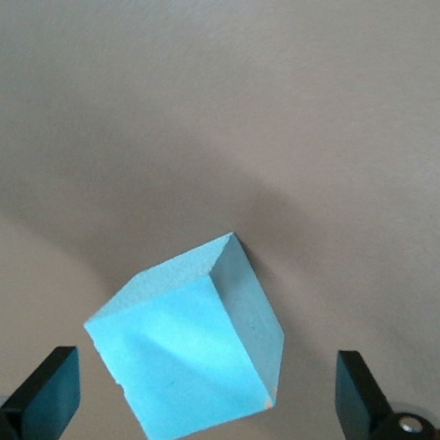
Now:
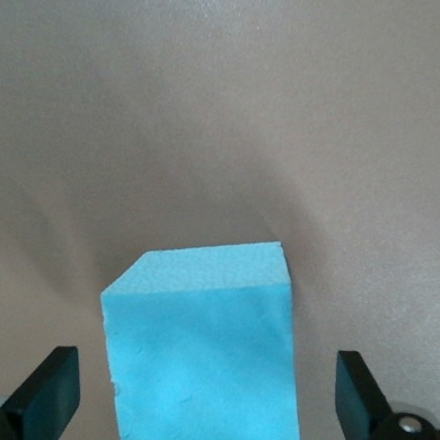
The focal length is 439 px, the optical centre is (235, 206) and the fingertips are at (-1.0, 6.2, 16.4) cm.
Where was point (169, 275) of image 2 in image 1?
[136, 293]
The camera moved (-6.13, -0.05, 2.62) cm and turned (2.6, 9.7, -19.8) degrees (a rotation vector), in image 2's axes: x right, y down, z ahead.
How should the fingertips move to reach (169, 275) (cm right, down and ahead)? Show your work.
Same point in image 1: (136, 293)
Lens distortion: small
Corrected for the turn = (136, 293) rotated by (-2.6, -9.7, 19.8) degrees = (25, 265)
Disparity in x = 25 − 169 = -144 px
Pixels from centre = 25 − 235 = -210 px
Depth = (focal length × move right − pixels from centre × move ahead) / disparity = (439 × (-6.13) − (-210) × 2.62) / (-144) = (-2691.07 − (-550.2)) / (-144) = -2140.87 / (-144) = 14.9 cm
Right of the camera = (x − centre x) × depth / focal length = (169 − 235) × 14.9 / 439 = -2.2 cm
Down from the camera = (y − centre y) × depth / focal length = (275 − 206) × 14.9 / 439 = 2.3 cm
From the fingertips = (right, down, depth) − fingertips = (-2.2, 2.3, 14.9) − (-1.0, 6.2, 16.4) = (-1.2, -3.9, -1.5) cm
Would closing now pinch that exact spot? no
